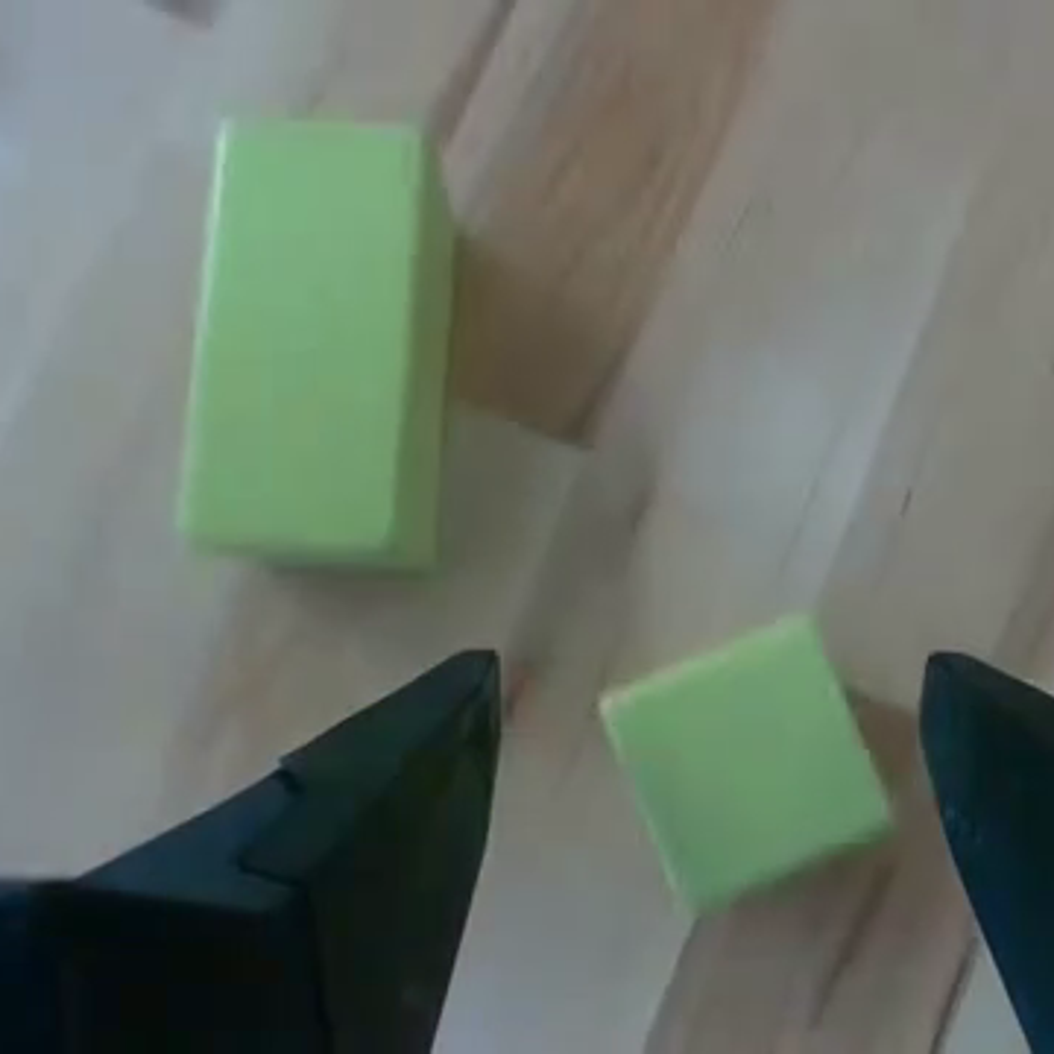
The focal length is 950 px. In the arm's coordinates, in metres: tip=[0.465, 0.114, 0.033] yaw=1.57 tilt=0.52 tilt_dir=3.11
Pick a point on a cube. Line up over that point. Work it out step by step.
Cube: pixel (742, 759)
Spot straight below the gripper: (721, 701)
Error right in the image ≈ 0.003 m
Error up in the image ≈ -0.007 m
Image right, in the arm's axes = (cos(yaw), sin(yaw)) = (cos(1.57), sin(1.57)) = (0.001, 1.000)
Image up, in the arm's axes = (-sin(yaw), cos(yaw)) = (-1.000, 0.001)
Move = error right × image right + error up × image up = 0.003 × (0.001, 1.000) + (-0.007) × (-1.000, 0.001) = (0.007, 0.003) m
Goal = tip + move = (0.465, 0.114) + (0.007, 0.003) = (0.472, 0.117) m
Length of the move = √(0.007² + 0.003²) = 0.008 m
Lined up before the move (within 0.02 m)? 0.008 < 0.02, so yes
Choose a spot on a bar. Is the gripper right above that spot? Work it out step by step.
Bar: pixel (311, 338)
Spot straight below the gripper: (721, 701)
Error right in the image ≈ -0.053 m
Error up in the image ≈ 0.047 m
Image right, in the arm's axes = (cos(yaw), sin(yaw)) = (cos(1.57), sin(1.57)) = (0.001, 1.000)
Image up, in the arm's axes = (-sin(yaw), cos(yaw)) = (-1.000, 0.001)
Move = error right × image right + error up × image up = -0.053 × (0.001, 1.000) + 0.047 × (-1.000, 0.001) = (-0.047, -0.053) m
Goal = tip + move = (0.465, 0.114) + (-0.047, -0.053) = (0.418, 0.061) m
Length of the move = √((-0.047)² + (-0.053)²) = 0.071 m
Lined up (within 0.02 m)? 0.071 ≥ 0.02, so no
